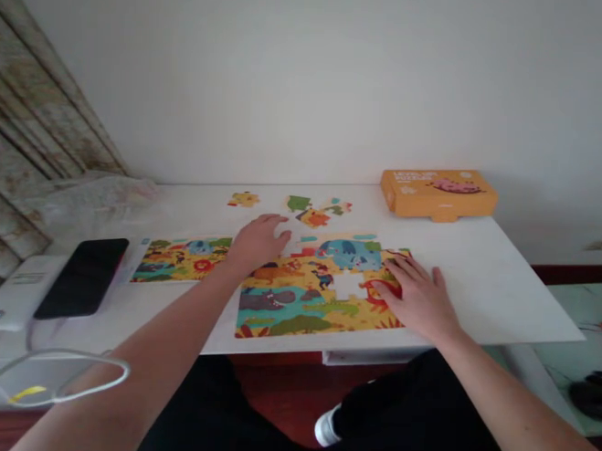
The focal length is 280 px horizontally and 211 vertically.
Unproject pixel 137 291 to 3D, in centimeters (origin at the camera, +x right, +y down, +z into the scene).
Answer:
(-26.7, 14.0, 51.2)

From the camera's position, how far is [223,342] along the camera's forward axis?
0.440 meters

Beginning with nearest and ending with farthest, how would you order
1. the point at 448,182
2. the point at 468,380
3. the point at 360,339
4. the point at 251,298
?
1. the point at 468,380
2. the point at 360,339
3. the point at 251,298
4. the point at 448,182

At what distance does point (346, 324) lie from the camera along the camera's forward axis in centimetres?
45.4

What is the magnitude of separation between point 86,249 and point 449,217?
0.728 metres

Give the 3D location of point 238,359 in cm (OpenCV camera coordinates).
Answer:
(-19.8, 57.3, 103.3)

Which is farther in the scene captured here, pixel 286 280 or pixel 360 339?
pixel 286 280

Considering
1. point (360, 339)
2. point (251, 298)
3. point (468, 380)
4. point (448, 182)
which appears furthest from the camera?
point (448, 182)

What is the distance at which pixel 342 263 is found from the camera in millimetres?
532

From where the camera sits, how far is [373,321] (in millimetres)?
456

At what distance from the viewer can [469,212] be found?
593 mm

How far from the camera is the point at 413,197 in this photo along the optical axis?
1.924 ft

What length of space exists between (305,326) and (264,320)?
6.4 centimetres

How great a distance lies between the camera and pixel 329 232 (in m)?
0.588

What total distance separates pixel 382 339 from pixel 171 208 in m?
0.534

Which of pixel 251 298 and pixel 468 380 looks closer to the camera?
pixel 468 380

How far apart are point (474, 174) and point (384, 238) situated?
32.7 cm

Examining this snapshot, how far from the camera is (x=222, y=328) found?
0.464m

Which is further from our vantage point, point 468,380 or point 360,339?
point 360,339

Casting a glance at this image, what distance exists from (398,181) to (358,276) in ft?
0.986

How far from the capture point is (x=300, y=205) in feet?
2.120

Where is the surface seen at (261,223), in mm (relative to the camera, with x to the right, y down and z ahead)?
(-67, -6, 508)

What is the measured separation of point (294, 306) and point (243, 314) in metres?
0.079
